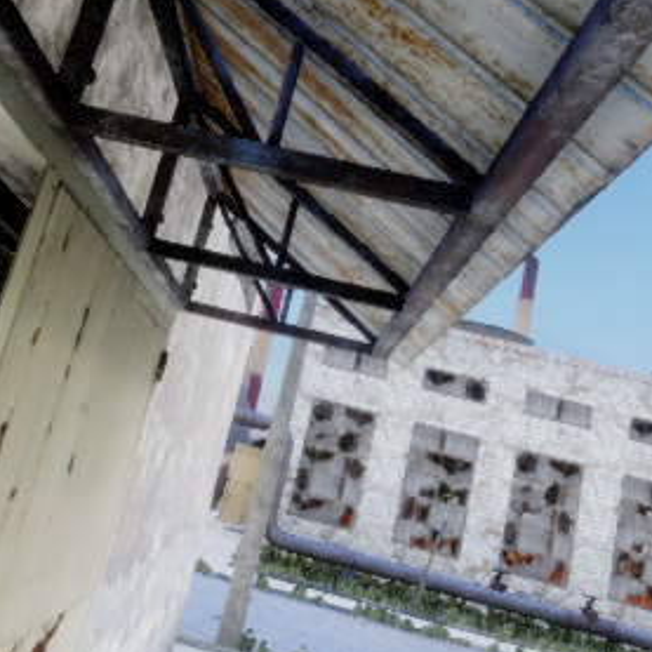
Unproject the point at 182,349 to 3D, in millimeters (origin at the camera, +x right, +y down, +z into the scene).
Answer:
(-1153, 169, 5886)

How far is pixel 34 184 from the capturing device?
275 cm

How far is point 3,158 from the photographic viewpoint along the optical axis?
2.53 meters

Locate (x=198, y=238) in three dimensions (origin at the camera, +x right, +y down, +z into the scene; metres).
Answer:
(-0.93, -0.64, 5.31)

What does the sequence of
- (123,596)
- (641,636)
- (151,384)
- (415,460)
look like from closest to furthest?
1. (151,384)
2. (123,596)
3. (641,636)
4. (415,460)

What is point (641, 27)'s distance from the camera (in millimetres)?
1342

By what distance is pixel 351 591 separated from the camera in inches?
1040

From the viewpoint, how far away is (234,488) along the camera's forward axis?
38.0 m

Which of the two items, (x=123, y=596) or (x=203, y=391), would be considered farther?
(x=203, y=391)

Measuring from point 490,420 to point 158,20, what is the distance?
32.4 meters

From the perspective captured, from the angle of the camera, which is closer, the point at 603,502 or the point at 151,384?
the point at 151,384

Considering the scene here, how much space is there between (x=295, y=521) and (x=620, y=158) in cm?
3234

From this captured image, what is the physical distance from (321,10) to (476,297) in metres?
1.42

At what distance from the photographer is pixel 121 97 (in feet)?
9.95

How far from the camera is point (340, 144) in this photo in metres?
3.05

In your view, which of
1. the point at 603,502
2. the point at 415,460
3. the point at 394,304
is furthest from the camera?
the point at 415,460

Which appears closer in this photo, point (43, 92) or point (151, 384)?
point (43, 92)

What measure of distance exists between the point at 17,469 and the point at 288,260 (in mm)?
2794

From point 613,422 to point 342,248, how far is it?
1295 inches

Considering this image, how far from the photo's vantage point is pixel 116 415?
167 inches

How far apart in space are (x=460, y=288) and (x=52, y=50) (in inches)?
74.7

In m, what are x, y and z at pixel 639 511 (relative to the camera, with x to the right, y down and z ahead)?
(19.59, 11.57, 51.01)

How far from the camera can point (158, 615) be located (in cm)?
839
